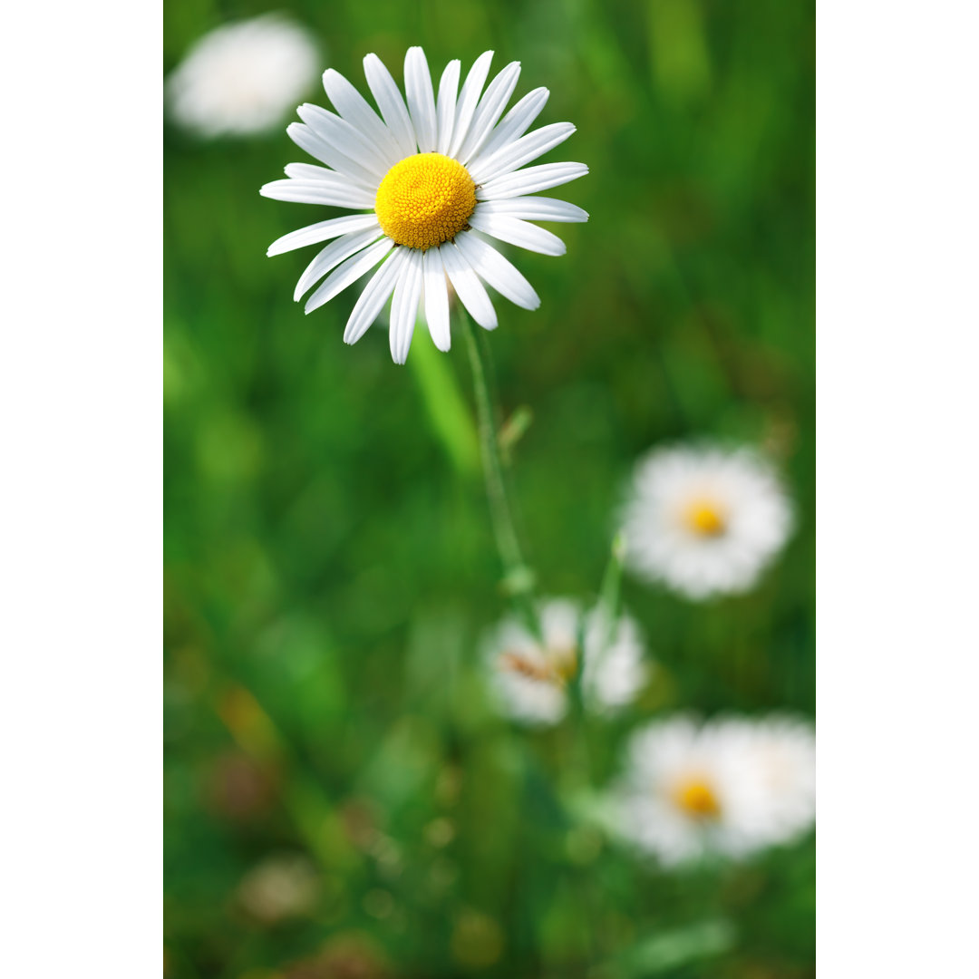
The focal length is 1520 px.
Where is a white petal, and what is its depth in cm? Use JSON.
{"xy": [405, 305], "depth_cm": 22.1}
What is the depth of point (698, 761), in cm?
36.8
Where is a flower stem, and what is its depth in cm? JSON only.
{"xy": [498, 484], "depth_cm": 25.5}
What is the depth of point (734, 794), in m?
0.360
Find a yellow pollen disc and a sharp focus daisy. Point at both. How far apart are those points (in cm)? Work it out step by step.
Yellow pollen disc: at (425, 199), depth ≈ 22.3 cm
Sharp focus daisy: at (426, 194), depth ≈ 22.3 cm
Offset in the image plane ≈ 0.1 cm
Depth offset = 22.3 - 22.3 = 0.0 cm
Straight-line distance = √(offset in the image plane² + depth offset²) = √(0.1² + 0.0²) = 0.1 cm
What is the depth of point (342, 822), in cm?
36.2
